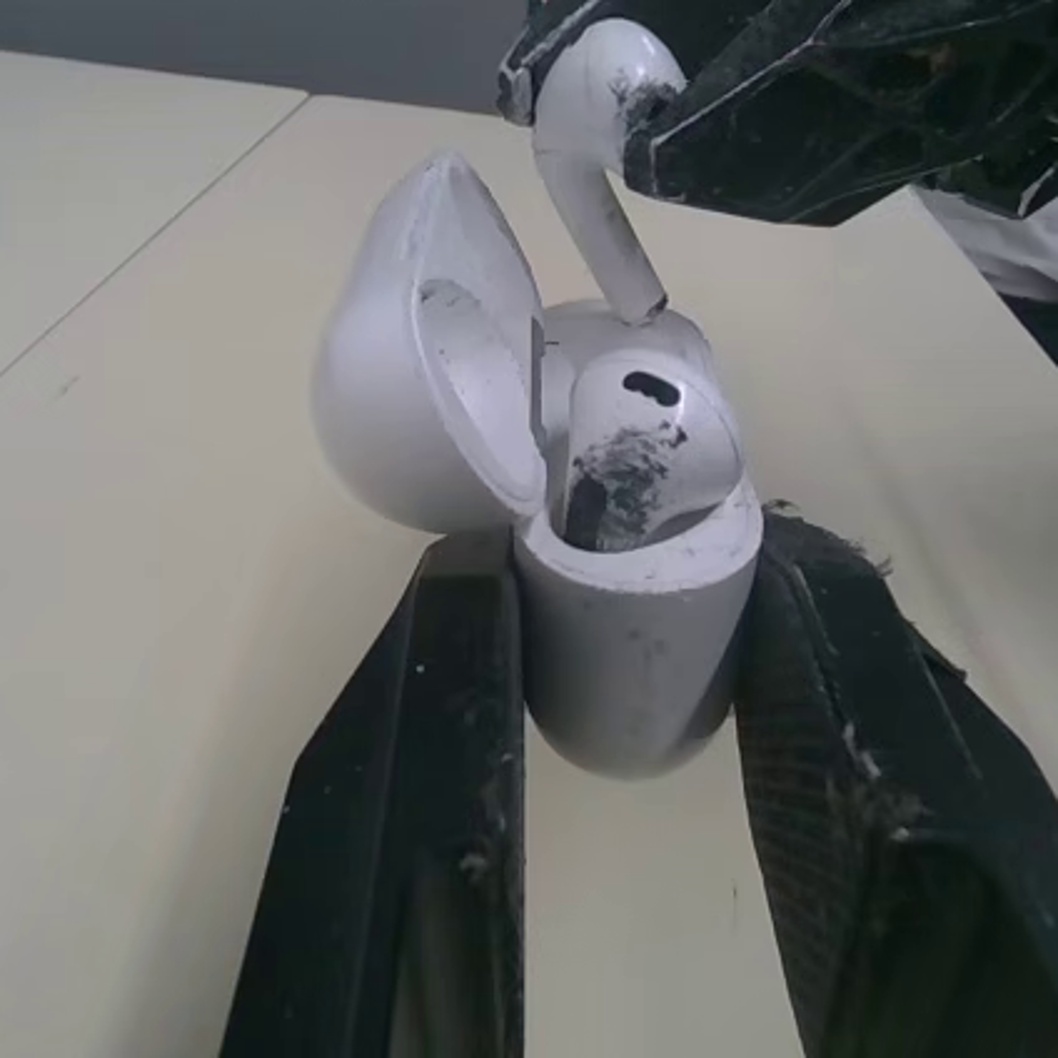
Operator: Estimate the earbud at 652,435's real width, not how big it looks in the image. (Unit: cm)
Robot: Close to 1.4 cm.
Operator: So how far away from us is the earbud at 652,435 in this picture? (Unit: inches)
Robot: About 3.1 in from the camera.
